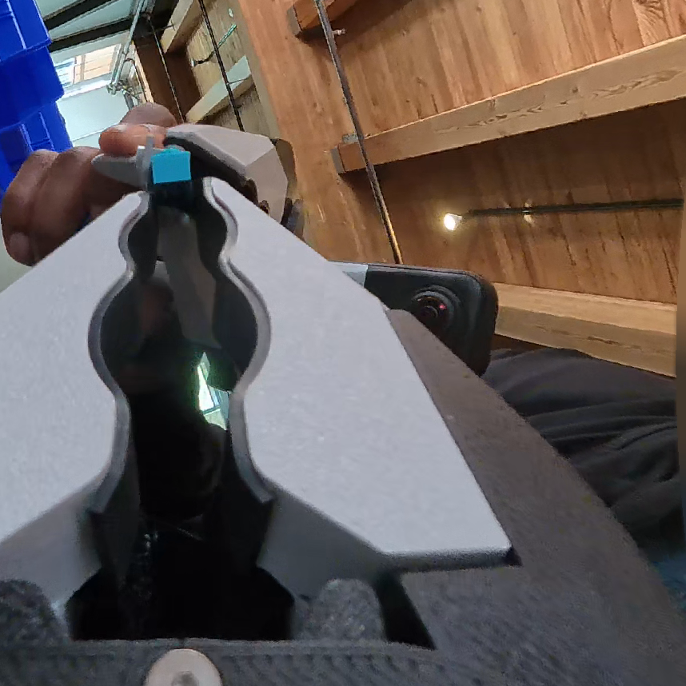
**Question:** For this image, is point (x=336, y=309) less than 20 centimetres away from the camera?
**Answer:** Yes.

**Question:** How far from the camera would you say point (x=572, y=532) is?
**Answer:** Roughly 7.7 centimetres.

**Question:** Along the viewing direction, how far away is point (x=609, y=236)?
**Answer:** Roughly 376.6 centimetres.

**Question:** What's the camera's distance to point (x=320, y=395)?
**Answer:** Roughly 8.5 centimetres.

**Question:** Measure how far point (x=572, y=532) and point (x=336, y=309) are from each other.
**Answer:** Roughly 4.0 centimetres.

